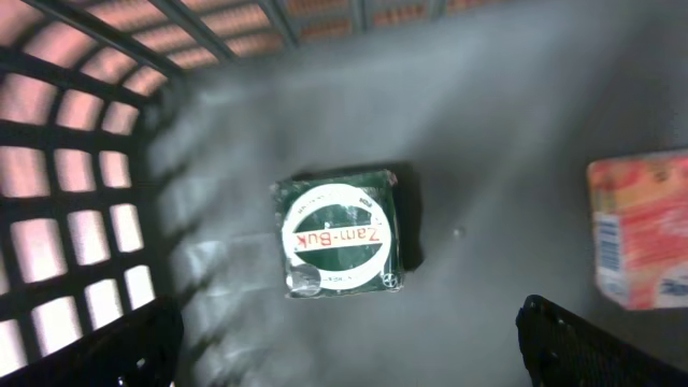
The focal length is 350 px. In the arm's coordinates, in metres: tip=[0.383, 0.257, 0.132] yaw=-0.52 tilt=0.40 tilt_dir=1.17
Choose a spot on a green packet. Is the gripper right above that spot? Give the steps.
Green packet: pixel (335, 214)
Going straight down, the gripper lands at: (353, 250)
Gap right in the picture ≈ -0.008 m
Gap up in the picture ≈ 0.018 m
Picture right, in the arm's axes = (cos(yaw), sin(yaw)) = (cos(-0.52), sin(-0.52)) = (0.868, -0.497)
Picture up, in the arm's axes = (-sin(yaw), cos(yaw)) = (0.497, 0.868)
Move = gap right × picture right + gap up × picture up = -0.008 × (0.868, -0.497) + 0.018 × (0.497, 0.868) = (0.002, 0.020) m
Goal = tip + move = (0.383, 0.257) + (0.002, 0.020) = (0.385, 0.277) m
Length of the move = √(0.002² + 0.020²) = 0.02010 m
Lined up (within 0.02 m)? 0.02010 ≥ 0.02, so no
